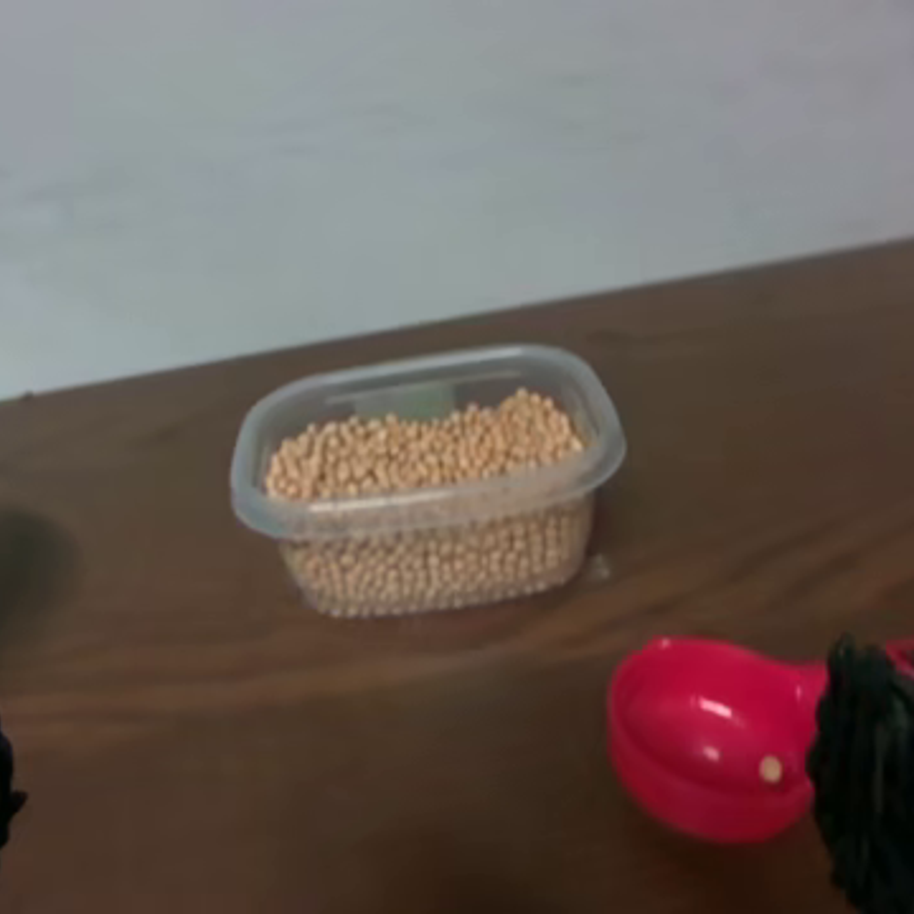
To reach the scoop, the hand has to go right.
